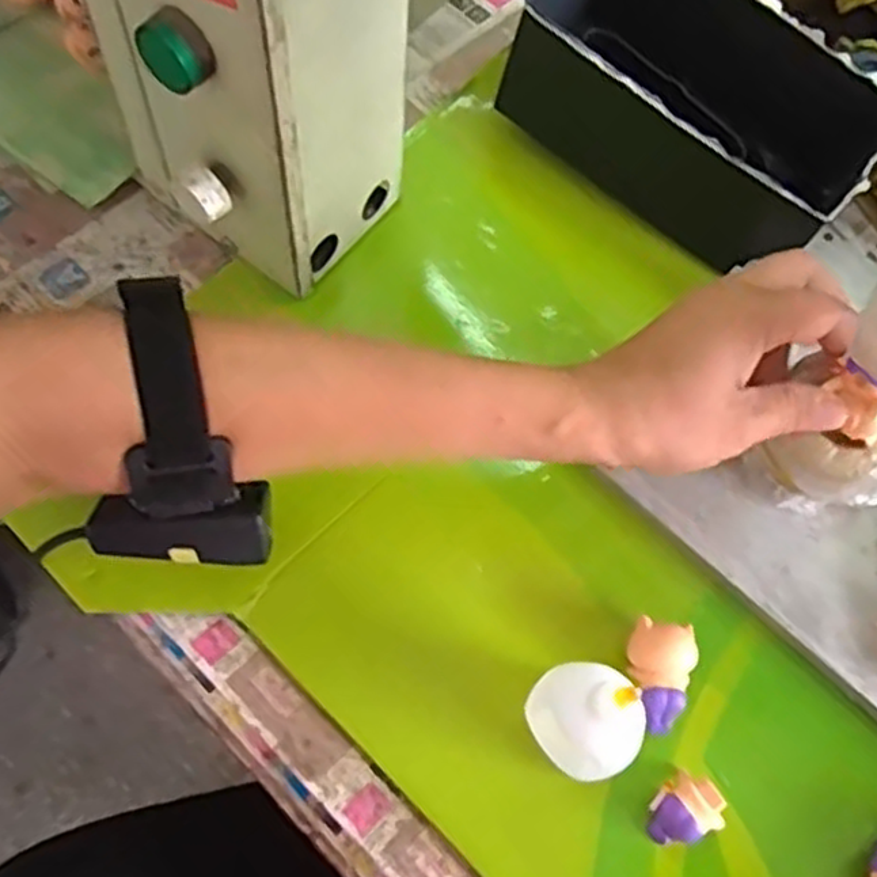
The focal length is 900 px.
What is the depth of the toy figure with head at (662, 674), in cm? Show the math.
Edges: (675, 623), (649, 733)
Real size ≈ 5.0 cm
Apparent size = √((675 - 649)² + (733 - 623)²) = 113 px
Depth = focal length × real size / apparent size = 900 × 5.0 / 113 = 39.8 cm
